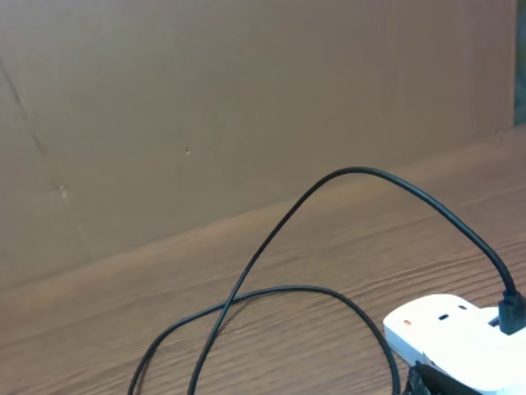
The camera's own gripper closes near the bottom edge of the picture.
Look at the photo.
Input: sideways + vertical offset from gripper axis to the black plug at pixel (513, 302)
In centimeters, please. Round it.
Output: right: 18 cm, down: 7 cm
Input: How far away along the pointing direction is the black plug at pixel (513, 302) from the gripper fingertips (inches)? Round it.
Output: about 5 in
